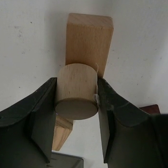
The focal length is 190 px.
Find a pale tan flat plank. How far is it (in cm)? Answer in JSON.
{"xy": [89, 37], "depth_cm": 12.3}
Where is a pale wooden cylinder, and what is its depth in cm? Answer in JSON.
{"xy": [76, 104], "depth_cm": 12.2}
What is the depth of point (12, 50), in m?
0.151
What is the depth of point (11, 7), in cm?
12.6
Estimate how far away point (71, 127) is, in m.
0.205
